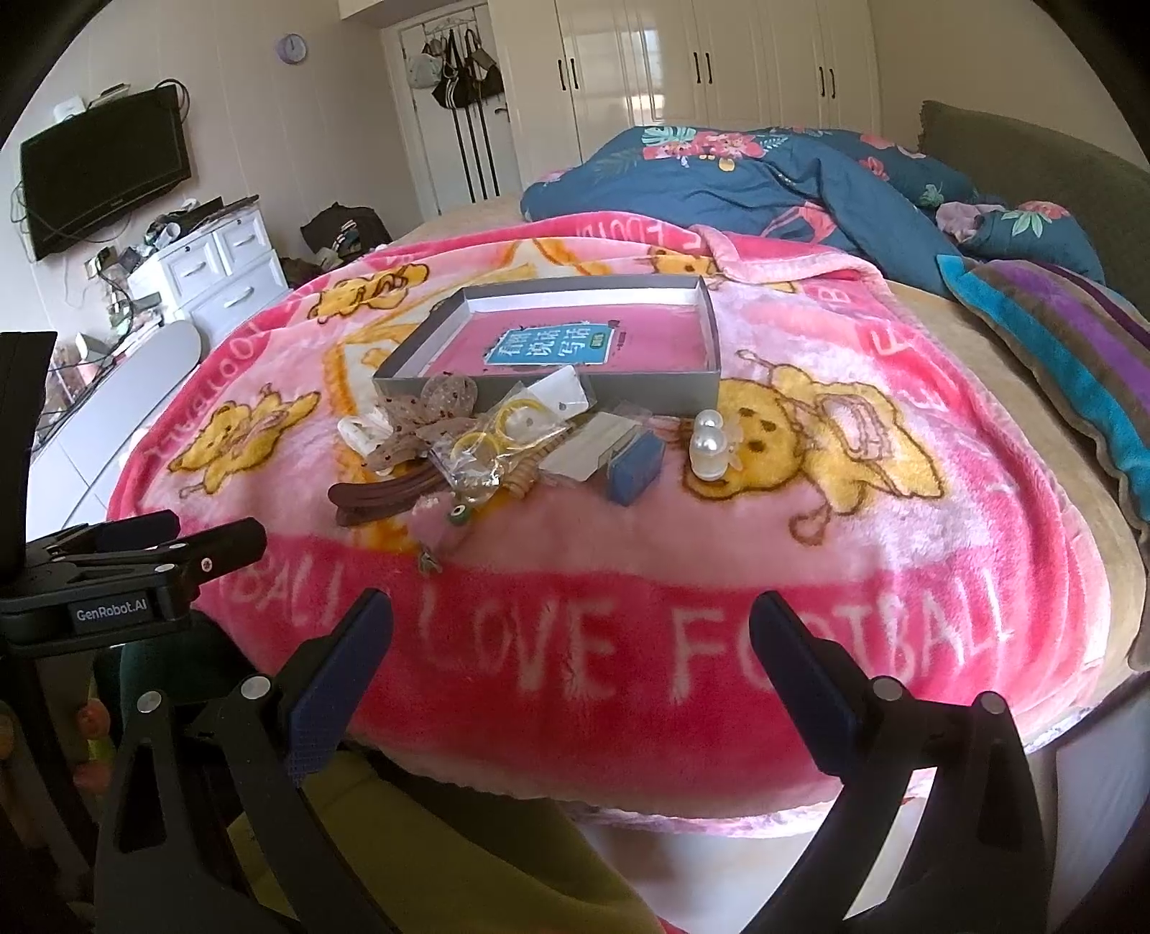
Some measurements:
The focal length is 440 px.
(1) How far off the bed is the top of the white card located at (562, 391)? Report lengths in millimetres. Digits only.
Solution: 35
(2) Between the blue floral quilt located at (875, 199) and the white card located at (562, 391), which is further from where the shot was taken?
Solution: blue floral quilt
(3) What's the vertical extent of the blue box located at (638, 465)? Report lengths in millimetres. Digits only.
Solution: 24
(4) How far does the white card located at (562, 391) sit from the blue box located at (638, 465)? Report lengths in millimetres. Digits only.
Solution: 85
